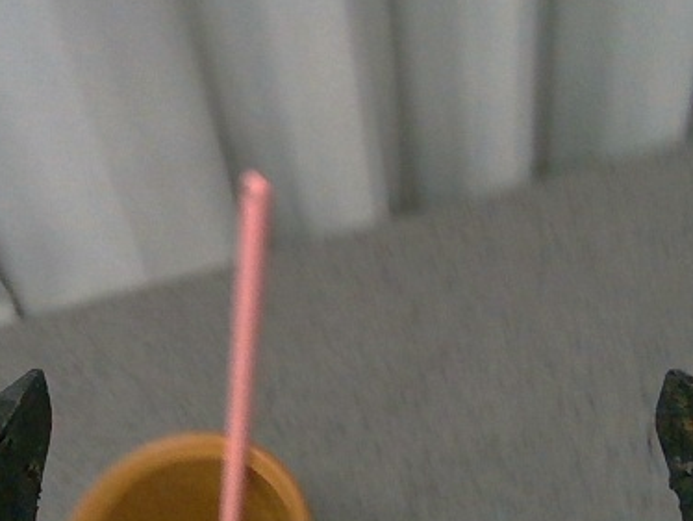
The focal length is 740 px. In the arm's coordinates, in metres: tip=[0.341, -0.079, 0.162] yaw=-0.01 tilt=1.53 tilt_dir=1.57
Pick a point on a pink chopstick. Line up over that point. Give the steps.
Pink chopstick: at (239, 432)
Spot straight below the gripper: below the picture
Gap right in the picture ~ -0.046 m
Gap up in the picture ~ 0.102 m
Picture right, in the arm's axes = (cos(yaw), sin(yaw)) = (cos(-0.01), sin(-0.01)) = (1.000, -0.010)
Picture up, in the arm's axes = (-sin(yaw), cos(yaw)) = (0.010, 1.000)
Move = gap right * picture right + gap up * picture up = -0.046 * (1.000, -0.010) + 0.102 * (0.010, 1.000) = (-0.045, 0.102) m
Goal = tip + move = (0.341, -0.079) + (-0.045, 0.102) = (0.296, 0.023) m
Length of the move = sqrt((-0.045)**2 + 0.102**2) = 0.111 m
Lined up before the move (within 0.02 m)? 0.111 >= 0.02, so no
